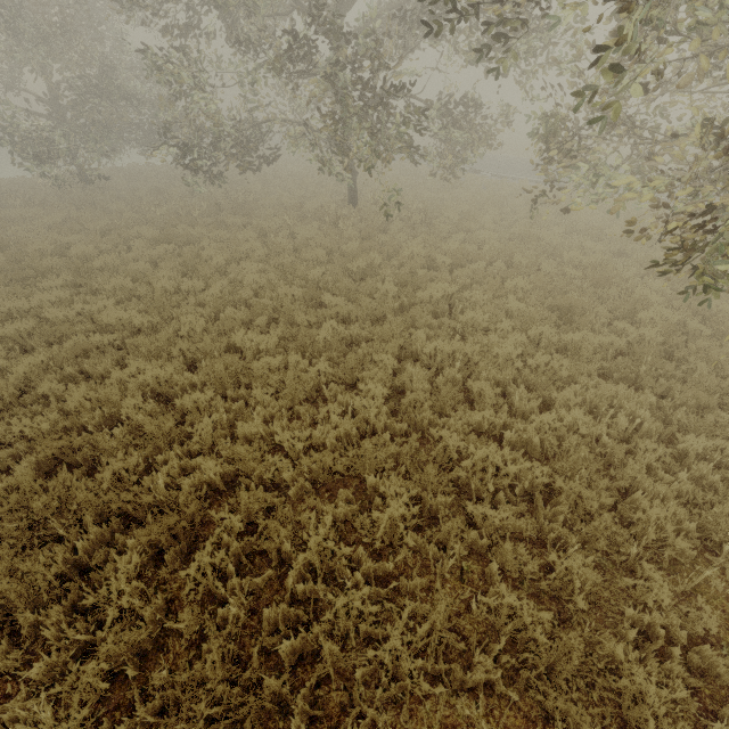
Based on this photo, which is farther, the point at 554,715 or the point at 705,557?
the point at 705,557

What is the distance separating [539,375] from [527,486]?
233 cm

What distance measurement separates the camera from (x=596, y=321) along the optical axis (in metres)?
7.95

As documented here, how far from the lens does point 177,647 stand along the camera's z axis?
354 cm

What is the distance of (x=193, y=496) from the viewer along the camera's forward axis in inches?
173

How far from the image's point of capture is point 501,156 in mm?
27734

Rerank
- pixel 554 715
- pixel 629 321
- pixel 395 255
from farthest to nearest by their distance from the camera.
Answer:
pixel 395 255 → pixel 629 321 → pixel 554 715

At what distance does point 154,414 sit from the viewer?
532cm

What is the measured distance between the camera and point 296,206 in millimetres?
15039

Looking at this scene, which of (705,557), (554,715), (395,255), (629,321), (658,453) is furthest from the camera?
(395,255)

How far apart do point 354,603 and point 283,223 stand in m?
13.4

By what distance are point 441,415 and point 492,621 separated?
9.67 ft

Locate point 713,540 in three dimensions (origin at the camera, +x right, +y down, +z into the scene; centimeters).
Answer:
(393, 198, 411)

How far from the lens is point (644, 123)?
8492mm

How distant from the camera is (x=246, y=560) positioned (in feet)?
12.8

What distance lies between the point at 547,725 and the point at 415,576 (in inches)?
58.9

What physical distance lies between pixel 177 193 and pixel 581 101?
63.0 ft

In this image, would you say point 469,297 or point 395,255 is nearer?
point 469,297

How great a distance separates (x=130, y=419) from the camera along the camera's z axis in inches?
221

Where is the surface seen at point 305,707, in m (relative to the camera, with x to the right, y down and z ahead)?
(-0.47, 2.77, 2.94)

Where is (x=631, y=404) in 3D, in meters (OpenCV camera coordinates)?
(4.15, 0.63, 5.66)

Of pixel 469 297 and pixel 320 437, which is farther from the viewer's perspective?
pixel 469 297

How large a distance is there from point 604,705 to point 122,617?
4.62 metres
